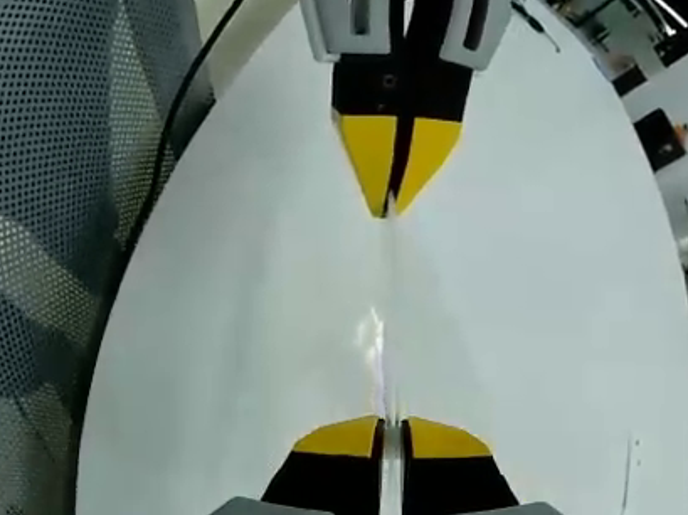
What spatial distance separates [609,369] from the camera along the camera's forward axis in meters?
0.35

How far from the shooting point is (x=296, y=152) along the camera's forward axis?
25.1cm

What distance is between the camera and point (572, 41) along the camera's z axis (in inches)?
40.77

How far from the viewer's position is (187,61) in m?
0.20

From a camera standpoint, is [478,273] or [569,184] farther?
[569,184]

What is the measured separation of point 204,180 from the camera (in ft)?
0.70

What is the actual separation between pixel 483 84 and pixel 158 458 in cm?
53.2

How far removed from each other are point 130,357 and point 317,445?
13.1 cm

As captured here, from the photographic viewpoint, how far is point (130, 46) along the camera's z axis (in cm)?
15.0

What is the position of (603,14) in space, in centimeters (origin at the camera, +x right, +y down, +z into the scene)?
(392.5, -387.3, 347.6)

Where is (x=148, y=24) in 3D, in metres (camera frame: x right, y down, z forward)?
(-0.119, -0.131, 0.151)

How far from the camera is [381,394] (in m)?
0.22

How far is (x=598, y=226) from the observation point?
1.501ft

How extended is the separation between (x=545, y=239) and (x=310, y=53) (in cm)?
32.6

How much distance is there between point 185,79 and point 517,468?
1.303 ft

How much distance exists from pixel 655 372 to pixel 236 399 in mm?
657

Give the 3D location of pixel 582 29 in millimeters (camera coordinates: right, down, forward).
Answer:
(3718, -3716, 3880)

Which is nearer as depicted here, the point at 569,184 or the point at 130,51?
the point at 130,51

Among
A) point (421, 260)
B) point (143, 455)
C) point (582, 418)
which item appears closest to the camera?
point (143, 455)

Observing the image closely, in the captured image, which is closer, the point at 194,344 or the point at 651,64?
the point at 194,344

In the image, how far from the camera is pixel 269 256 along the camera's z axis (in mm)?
217

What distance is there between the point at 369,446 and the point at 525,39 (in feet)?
2.97

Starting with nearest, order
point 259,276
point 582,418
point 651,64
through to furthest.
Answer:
1. point 259,276
2. point 582,418
3. point 651,64
